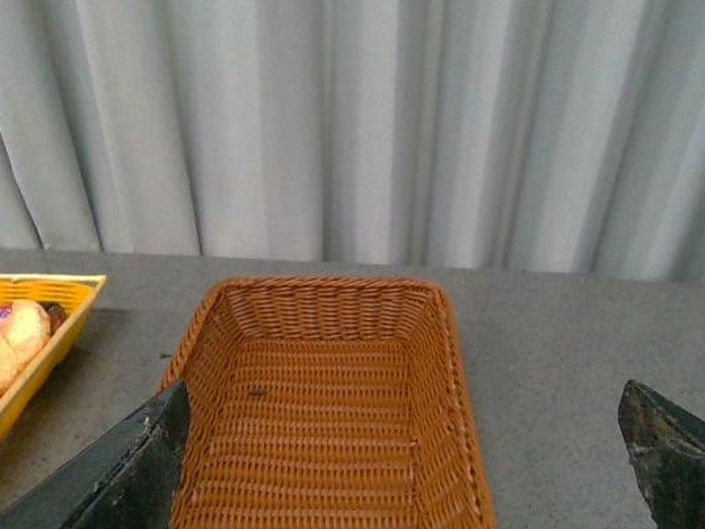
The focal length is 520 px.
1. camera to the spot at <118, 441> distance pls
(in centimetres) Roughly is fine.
8
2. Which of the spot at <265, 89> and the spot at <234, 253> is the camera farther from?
spot at <234, 253>
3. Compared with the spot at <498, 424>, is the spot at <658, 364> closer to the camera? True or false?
False.
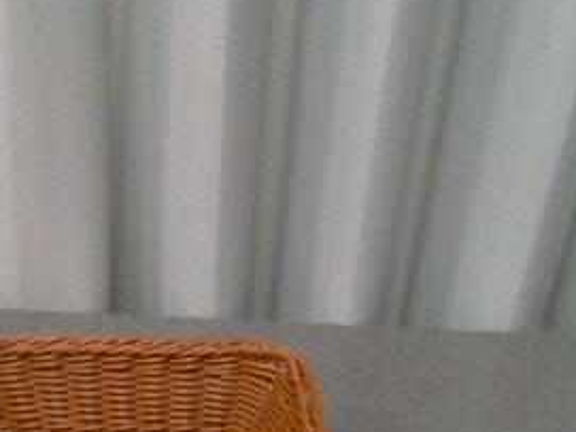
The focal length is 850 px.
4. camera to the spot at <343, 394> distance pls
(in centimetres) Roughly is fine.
63
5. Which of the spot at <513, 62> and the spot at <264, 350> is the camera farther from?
spot at <513, 62>
